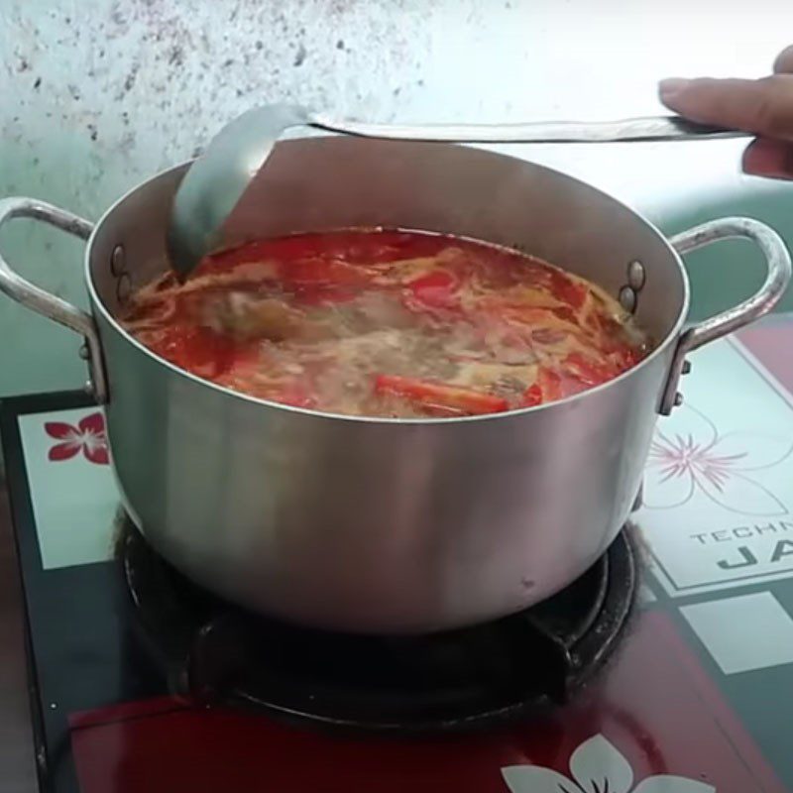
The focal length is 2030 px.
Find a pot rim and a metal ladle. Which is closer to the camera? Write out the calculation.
Pot rim: pixel (366, 418), depth ~ 73.6 cm
Metal ladle: pixel (274, 120), depth ~ 87.7 cm
Comparison: 73.6 < 87.7
Closer to the camera: pot rim
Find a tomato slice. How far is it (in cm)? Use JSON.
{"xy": [440, 395], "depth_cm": 84.4}
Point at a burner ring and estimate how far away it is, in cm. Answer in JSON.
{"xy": [383, 663], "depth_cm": 83.4}
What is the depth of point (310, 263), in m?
0.977
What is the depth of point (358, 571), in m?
0.772
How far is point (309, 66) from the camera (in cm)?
104.9
